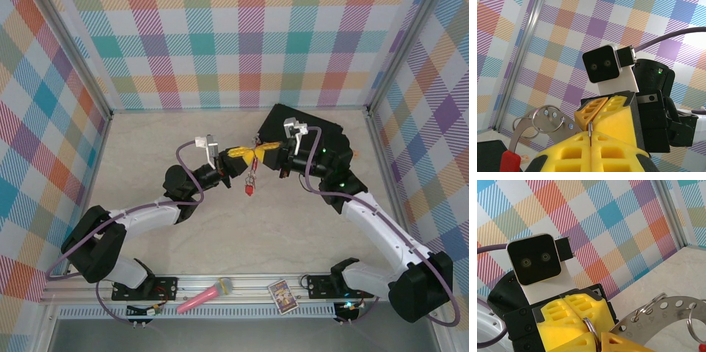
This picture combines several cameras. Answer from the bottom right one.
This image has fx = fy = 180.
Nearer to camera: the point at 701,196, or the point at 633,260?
point at 701,196
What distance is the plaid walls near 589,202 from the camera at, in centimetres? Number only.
71.6
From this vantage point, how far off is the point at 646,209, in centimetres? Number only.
78.3
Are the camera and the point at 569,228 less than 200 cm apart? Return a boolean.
True
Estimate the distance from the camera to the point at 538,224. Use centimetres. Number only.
68.8
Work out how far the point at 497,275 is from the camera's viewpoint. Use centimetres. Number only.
69.5
